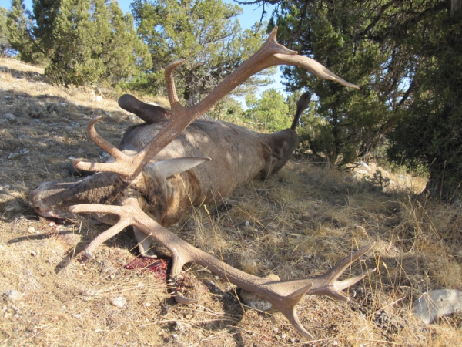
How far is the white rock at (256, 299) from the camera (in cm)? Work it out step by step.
Edges: (243, 302), (279, 276)
Physical size ≈ 34.3 cm
Apparent size = √((279 - 243)² + (302 - 276)²) = 44 px
Focal length ≈ 330 px
Distance from the camera = focal length · physical size / apparent size = 330 · 34.3 / 44 = 257.2 cm
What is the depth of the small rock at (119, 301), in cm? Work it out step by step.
Edges: (110, 301), (126, 301)
Physical size ≈ 12.1 cm
Apparent size = 126 - 110 = 16 px
Distance from the camera = focal length · physical size / apparent size = 330 · 12.1 / 16 = 249.6 cm
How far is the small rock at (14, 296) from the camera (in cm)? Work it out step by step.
Edges: (4, 293), (22, 297)
Physical size ≈ 13.0 cm
Apparent size = √((22 - 4)² + (297 - 293)²) = 18 px
Distance from the camera = focal length · physical size / apparent size = 330 · 13.0 / 18 = 238.3 cm
